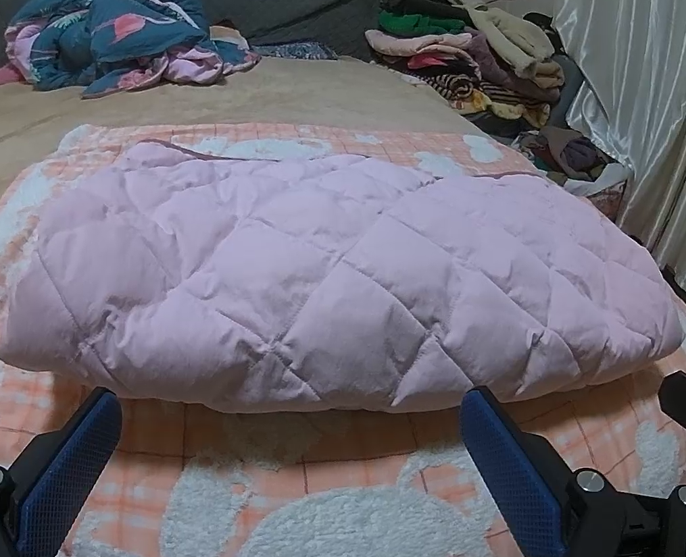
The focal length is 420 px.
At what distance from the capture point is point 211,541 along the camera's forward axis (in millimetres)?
201

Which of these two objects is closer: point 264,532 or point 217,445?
point 264,532

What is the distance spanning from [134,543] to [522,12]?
8.786 feet

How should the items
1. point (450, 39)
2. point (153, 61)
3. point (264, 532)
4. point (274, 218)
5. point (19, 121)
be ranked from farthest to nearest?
point (450, 39) > point (153, 61) > point (19, 121) > point (274, 218) > point (264, 532)

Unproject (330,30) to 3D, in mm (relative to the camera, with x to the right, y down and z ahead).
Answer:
(-30, -1285, 1885)

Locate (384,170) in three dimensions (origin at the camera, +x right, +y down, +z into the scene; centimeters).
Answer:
(4.2, -10.5, 39.8)

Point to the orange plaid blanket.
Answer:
(357,531)

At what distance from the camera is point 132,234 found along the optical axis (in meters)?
0.240

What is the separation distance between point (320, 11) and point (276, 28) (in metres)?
0.249

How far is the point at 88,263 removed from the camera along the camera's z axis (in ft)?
0.660

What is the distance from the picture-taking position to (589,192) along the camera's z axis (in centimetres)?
145.5

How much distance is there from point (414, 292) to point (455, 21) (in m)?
1.952

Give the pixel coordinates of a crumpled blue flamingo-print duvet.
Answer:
(127, 38)

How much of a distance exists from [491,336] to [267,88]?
108.5 centimetres

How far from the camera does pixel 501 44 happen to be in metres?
1.598

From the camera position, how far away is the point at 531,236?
1.118 feet

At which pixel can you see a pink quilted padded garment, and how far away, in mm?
(336,275), 248 mm

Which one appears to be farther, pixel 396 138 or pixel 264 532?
pixel 396 138

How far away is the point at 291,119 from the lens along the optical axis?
0.874 meters

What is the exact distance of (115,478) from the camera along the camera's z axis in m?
0.212
